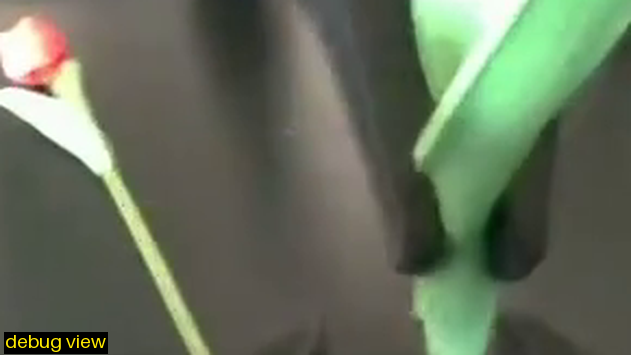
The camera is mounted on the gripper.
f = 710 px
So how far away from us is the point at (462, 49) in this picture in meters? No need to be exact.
0.08 m

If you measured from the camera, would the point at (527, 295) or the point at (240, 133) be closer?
the point at (527, 295)

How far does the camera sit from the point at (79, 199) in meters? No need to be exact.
0.41 m

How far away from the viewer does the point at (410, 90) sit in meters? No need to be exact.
0.08 m

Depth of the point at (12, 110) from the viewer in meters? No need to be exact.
0.45 m

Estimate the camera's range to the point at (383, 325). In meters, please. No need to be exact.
0.35 m

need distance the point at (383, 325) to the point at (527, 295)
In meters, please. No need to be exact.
0.07 m

